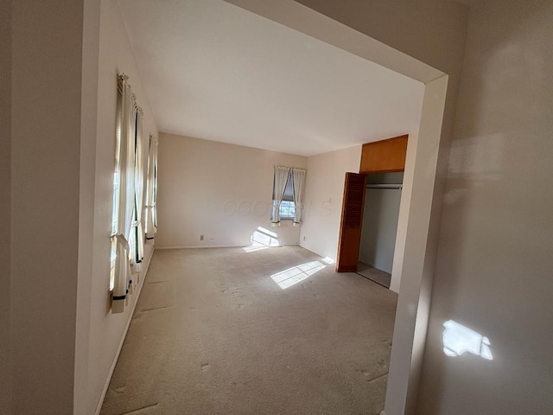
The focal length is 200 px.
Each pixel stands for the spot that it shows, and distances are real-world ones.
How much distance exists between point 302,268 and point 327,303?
4.24 ft

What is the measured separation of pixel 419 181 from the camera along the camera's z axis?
1.17m

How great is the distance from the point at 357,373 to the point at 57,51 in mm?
2544

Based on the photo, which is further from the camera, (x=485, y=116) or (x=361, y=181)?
(x=361, y=181)

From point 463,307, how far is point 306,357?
4.26ft

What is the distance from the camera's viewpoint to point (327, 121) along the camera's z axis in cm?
292

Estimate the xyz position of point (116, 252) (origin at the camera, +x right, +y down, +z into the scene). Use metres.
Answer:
(-1.11, 0.31, 1.42)

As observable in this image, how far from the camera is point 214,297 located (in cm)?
268

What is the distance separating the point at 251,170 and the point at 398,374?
4.61 metres

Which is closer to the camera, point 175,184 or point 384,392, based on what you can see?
point 384,392

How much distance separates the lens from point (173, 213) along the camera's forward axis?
4.59 m

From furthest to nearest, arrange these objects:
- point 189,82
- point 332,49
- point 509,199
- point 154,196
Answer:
point 154,196 → point 189,82 → point 332,49 → point 509,199

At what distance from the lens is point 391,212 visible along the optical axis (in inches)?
167

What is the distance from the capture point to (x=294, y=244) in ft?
19.1

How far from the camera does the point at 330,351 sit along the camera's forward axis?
1.89m

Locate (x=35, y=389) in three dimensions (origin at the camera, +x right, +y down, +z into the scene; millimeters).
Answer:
(-856, 647, 727)

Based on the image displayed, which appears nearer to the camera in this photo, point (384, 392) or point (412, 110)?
point (384, 392)

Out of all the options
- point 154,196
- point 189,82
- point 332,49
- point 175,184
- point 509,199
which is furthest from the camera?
point 175,184

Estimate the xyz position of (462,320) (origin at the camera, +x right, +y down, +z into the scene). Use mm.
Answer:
(961, 582, 1056)

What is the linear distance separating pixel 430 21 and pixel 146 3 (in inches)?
63.9

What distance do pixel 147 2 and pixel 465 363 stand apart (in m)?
2.69

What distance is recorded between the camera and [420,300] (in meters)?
1.13

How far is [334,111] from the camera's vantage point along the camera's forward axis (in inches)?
101
